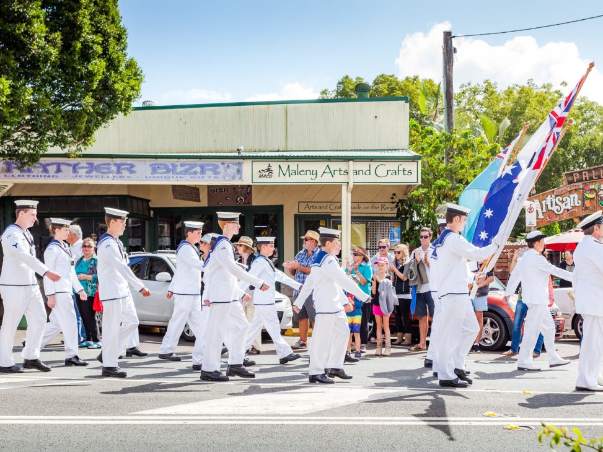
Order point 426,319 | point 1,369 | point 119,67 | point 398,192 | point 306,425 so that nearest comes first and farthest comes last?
1. point 306,425
2. point 1,369
3. point 426,319
4. point 119,67
5. point 398,192

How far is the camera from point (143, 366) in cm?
998

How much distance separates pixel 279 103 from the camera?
2081cm

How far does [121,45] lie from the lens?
16.5 m

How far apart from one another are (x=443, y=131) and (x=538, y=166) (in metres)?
12.9

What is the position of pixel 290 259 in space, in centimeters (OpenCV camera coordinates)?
(-30, 91, 2078)

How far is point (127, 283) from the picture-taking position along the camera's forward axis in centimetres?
953

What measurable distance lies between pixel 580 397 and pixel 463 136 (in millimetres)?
15337

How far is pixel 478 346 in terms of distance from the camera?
12.4 meters

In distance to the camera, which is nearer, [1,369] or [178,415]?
[178,415]

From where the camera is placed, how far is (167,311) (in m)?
13.9

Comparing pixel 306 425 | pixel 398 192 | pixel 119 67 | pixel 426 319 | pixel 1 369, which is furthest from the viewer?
pixel 398 192

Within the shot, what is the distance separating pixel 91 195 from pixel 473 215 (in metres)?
11.9

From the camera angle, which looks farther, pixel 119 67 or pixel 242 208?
pixel 242 208

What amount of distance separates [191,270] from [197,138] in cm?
1089

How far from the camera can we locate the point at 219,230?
823 inches

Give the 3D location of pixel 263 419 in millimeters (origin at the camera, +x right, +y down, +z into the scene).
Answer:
(-323, 1629, 6461)

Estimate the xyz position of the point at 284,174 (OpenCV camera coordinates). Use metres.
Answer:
(-0.38, -1.16, 17.27)

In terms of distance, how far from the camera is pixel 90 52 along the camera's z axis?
15.6m

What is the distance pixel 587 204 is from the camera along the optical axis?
70.2 ft

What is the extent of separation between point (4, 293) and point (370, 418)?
488 centimetres

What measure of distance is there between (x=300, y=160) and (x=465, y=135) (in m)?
7.15
